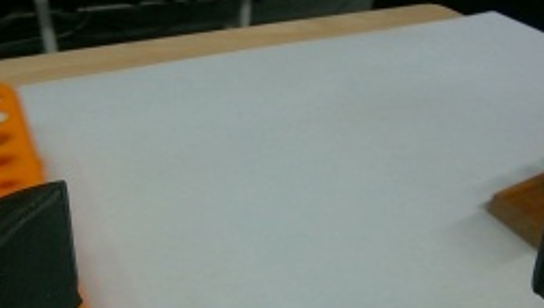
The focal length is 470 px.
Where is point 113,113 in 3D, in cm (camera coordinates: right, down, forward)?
(-12.3, -3.1, 36.5)

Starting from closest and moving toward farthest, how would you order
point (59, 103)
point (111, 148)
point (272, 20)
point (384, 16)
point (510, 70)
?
point (111, 148) → point (59, 103) → point (510, 70) → point (384, 16) → point (272, 20)

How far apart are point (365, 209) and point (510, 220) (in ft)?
0.303

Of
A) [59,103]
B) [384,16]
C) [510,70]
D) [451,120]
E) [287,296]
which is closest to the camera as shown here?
[287,296]

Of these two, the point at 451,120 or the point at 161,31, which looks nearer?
the point at 451,120

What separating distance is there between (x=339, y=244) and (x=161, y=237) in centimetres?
10.4

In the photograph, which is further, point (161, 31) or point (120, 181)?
point (161, 31)

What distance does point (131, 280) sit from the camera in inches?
9.40

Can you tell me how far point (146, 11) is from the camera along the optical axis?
220.1 cm

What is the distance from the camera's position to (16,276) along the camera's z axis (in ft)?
0.227

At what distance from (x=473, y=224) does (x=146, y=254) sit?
8.09 inches

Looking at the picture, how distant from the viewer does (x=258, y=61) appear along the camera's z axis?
464 millimetres

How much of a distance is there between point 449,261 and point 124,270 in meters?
0.185

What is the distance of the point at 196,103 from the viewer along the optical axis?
39.0 cm

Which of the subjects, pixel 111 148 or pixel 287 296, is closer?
pixel 287 296

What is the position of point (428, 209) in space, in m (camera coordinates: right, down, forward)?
(0.103, 0.037, 0.311)

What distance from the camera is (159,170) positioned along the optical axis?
31.4 cm

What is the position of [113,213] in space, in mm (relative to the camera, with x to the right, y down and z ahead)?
(-95, 36, 277)

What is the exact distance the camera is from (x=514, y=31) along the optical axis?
60.6cm

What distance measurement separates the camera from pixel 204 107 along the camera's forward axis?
1.264 ft

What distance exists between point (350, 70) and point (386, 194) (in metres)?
0.185

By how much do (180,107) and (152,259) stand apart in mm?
162

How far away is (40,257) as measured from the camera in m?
0.076
